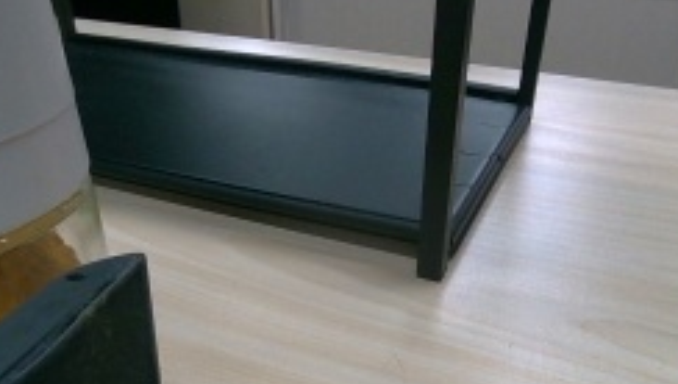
| the surface at x=354, y=379-the surface at x=182, y=257 closer to camera | The surface at x=354, y=379. |
| the surface at x=240, y=176 camera distance | 33cm. |
| the surface at x=4, y=121 depth (from camera) | 12cm. |
| lens-to-surface at x=382, y=338 distance | 24cm. |
